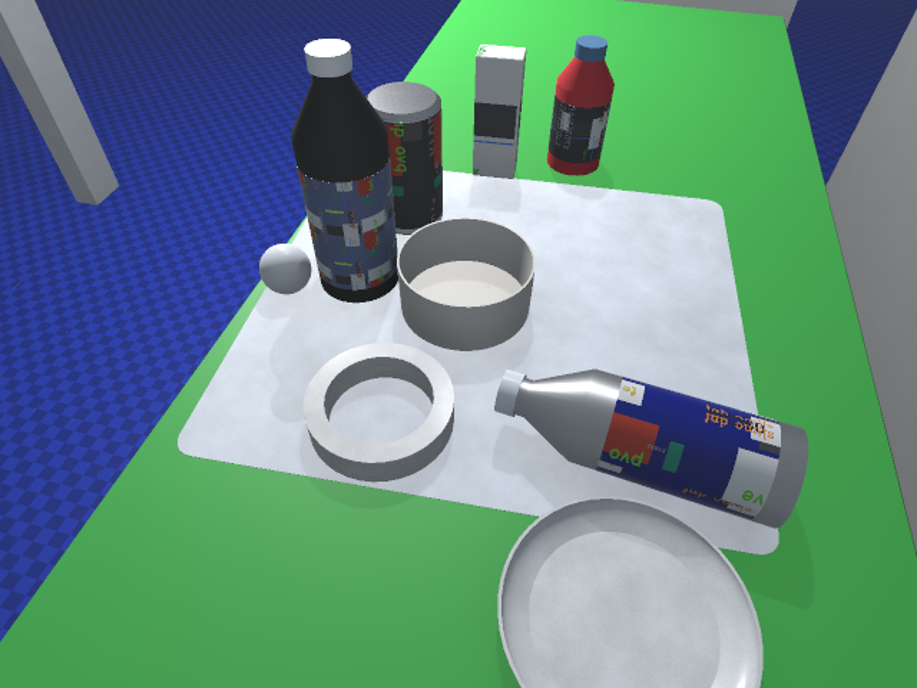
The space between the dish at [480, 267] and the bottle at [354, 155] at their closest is 0.01 m.
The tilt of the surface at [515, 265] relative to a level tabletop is 89 degrees.
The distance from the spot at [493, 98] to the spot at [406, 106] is 0.12 m.
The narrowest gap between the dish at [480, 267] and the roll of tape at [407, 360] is 0.03 m.
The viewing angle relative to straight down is 43 degrees.
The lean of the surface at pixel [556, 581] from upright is 90 degrees.
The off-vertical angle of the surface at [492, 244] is 1 degree.
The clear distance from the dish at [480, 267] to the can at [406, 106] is 0.05 m.
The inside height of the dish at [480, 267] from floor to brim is 0.05 m.
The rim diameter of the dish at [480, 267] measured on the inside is 0.11 m.
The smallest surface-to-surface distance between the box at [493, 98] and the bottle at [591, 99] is 0.03 m.
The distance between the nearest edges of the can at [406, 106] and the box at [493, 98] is 0.07 m.
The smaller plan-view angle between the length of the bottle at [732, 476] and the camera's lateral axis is 21 degrees.
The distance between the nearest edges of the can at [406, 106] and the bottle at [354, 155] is 0.03 m.
